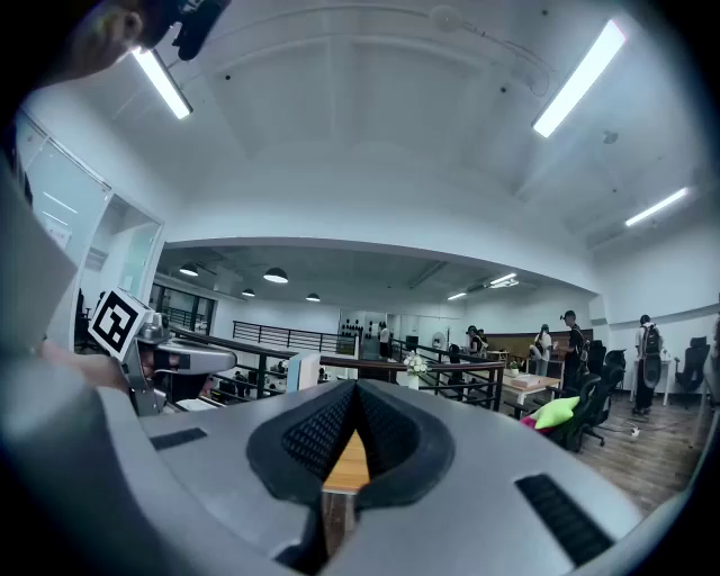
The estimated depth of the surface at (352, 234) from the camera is 165.0 centimeters.
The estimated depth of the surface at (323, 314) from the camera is 634.7 centimeters.
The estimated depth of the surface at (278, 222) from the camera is 166.9 centimeters.
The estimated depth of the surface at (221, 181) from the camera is 176.2 centimeters.
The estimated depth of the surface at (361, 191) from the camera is 176.8 centimeters.
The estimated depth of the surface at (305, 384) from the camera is 82.9 centimeters.
